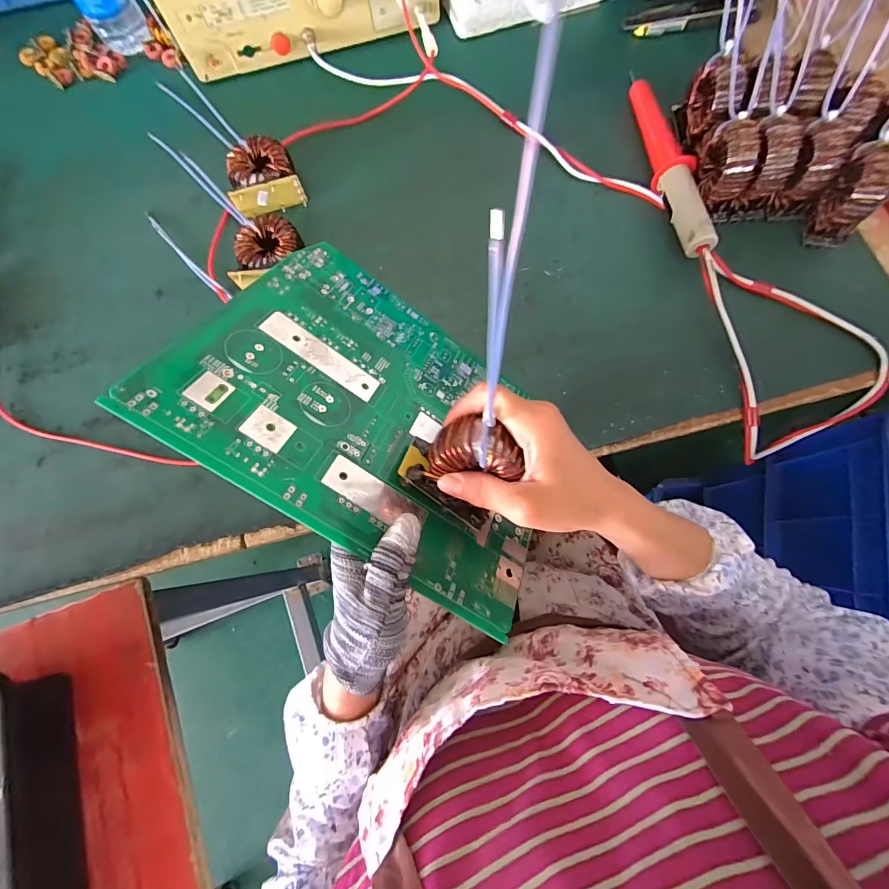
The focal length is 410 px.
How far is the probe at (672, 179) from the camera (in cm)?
44.0
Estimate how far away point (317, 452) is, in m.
0.314
